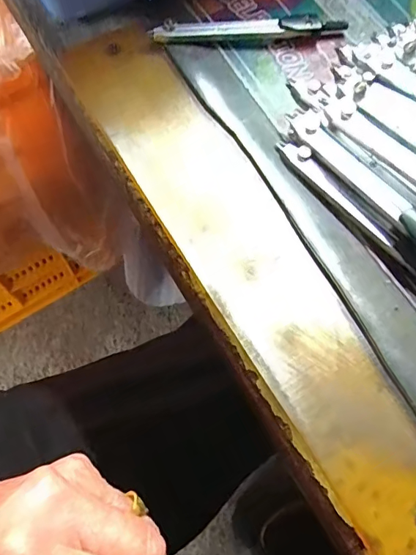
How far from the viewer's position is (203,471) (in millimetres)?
333

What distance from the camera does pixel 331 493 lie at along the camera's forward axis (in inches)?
6.84

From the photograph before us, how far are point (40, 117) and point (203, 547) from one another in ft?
2.196

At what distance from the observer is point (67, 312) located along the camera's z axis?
84.8 centimetres

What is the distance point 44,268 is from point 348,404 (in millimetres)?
675

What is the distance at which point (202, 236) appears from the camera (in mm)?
207

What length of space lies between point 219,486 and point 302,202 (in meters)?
0.229

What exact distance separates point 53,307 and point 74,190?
1.194ft

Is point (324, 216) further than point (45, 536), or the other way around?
point (324, 216)

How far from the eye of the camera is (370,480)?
17.6cm

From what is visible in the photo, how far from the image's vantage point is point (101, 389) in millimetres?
312

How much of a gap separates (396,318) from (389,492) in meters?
0.071

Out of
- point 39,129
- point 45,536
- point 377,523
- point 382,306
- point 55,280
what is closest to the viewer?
point 45,536

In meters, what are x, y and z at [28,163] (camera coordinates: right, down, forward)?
(-0.211, -0.134, 0.525)

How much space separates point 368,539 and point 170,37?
258mm

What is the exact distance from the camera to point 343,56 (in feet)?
0.838

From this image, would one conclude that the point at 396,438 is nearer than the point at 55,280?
Yes

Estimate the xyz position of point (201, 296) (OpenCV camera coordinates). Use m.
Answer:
(-0.003, 0.008, 0.202)

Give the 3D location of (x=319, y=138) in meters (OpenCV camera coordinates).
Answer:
(0.055, -0.069, 0.222)

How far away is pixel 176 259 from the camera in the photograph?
21.2 cm

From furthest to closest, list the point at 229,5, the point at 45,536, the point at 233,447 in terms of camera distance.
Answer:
the point at 233,447 → the point at 229,5 → the point at 45,536

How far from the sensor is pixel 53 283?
827 millimetres

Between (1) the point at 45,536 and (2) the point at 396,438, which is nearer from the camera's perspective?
(1) the point at 45,536
